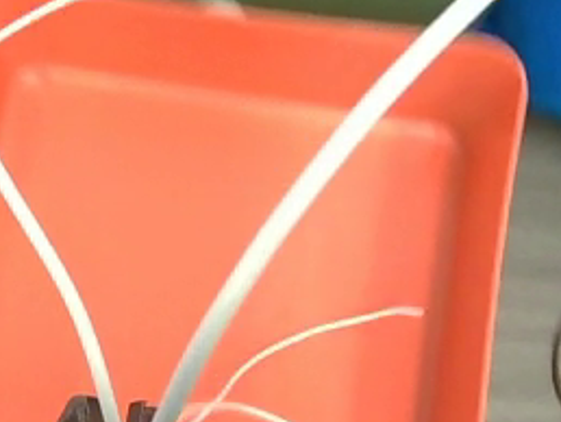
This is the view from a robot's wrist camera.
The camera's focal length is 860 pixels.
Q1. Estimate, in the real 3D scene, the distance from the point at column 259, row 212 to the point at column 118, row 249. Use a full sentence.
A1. distance from the point at column 259, row 212 to the point at column 118, row 249 is roughly 0.054 m

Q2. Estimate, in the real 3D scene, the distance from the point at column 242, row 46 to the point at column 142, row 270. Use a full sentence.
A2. distance from the point at column 242, row 46 to the point at column 142, row 270 is roughly 0.086 m

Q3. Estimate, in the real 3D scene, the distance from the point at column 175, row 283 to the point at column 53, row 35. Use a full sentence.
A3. distance from the point at column 175, row 283 to the point at column 53, row 35 is roughly 0.100 m

